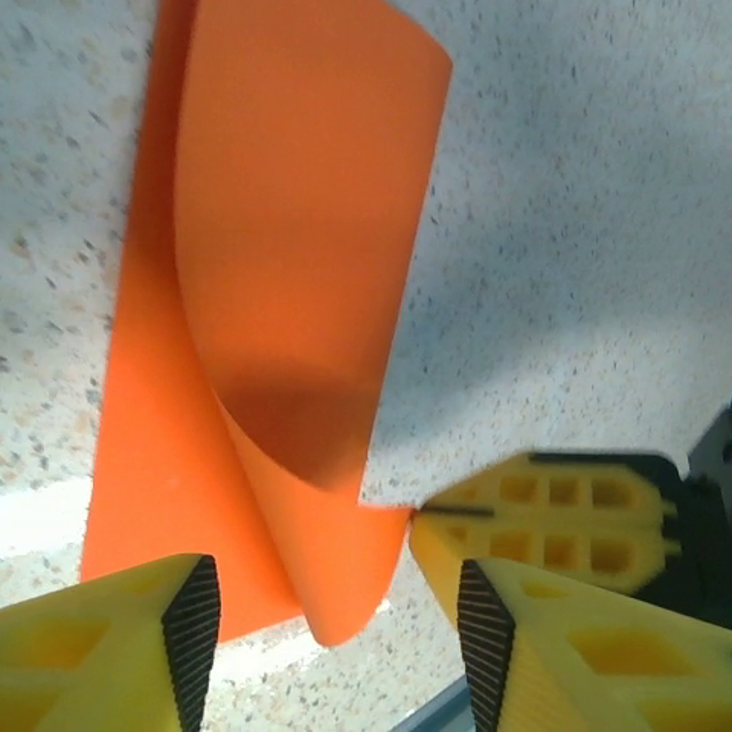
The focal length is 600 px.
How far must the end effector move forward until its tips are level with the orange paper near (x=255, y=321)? 85 mm
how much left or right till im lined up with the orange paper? left 24 mm
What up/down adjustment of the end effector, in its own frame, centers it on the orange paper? up 8 mm
